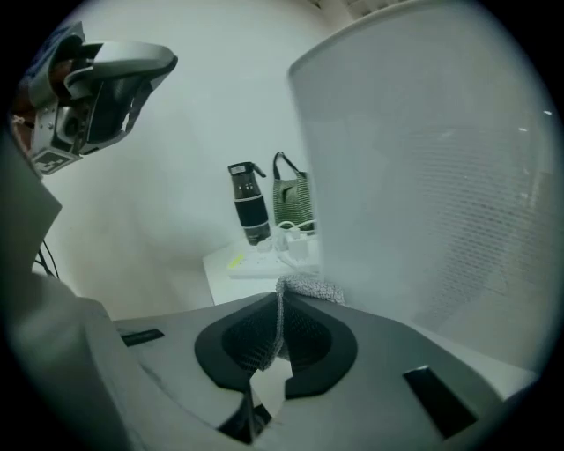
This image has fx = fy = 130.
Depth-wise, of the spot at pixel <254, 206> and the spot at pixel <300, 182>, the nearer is the spot at pixel <254, 206>.
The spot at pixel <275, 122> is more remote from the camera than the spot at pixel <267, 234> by 0.113 meters.
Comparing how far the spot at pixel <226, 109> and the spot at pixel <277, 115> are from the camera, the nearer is the spot at pixel <226, 109>.
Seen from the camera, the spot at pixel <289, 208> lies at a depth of 0.497 meters.
